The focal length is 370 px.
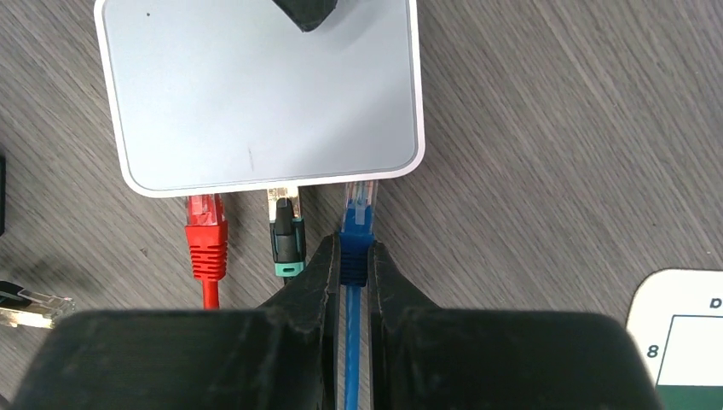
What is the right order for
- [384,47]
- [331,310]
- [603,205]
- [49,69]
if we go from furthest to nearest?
[603,205] > [49,69] > [384,47] > [331,310]

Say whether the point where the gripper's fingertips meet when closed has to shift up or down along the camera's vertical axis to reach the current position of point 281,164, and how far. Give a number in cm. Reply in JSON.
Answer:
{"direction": "up", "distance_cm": 3.1}

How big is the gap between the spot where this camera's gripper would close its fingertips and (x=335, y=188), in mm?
26

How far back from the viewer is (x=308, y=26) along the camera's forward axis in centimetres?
10.9

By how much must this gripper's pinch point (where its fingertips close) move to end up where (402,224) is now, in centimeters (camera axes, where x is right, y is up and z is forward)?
(2.0, 0.9, 1.0)

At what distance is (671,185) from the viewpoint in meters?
0.161

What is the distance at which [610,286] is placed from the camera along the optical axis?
0.170m

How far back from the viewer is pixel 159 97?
118 mm

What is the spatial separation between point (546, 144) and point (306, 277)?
116mm

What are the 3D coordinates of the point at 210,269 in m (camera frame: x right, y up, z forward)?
(-0.059, -0.024, 0.141)

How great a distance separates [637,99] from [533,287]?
9.1cm

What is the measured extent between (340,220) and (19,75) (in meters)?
0.136

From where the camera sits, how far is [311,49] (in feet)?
0.388

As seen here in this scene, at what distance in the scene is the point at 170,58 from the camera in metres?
0.116

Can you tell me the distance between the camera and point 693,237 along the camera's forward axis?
166mm

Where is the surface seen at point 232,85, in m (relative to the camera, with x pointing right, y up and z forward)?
(-0.042, 0.039, 0.118)

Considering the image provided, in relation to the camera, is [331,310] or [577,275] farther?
[577,275]

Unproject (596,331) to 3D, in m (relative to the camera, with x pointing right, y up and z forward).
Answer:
(0.021, -0.012, 0.034)

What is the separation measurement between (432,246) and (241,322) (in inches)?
5.30

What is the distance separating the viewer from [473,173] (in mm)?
156

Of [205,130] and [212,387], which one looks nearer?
[212,387]

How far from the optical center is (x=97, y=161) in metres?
0.148

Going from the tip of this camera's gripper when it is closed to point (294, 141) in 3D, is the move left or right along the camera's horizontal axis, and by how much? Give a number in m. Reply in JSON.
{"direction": "left", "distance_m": 0.020}

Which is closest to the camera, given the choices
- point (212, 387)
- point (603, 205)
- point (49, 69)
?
point (212, 387)

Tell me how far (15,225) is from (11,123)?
0.138 ft

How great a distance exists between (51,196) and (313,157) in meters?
0.115

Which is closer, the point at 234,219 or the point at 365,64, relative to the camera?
the point at 365,64
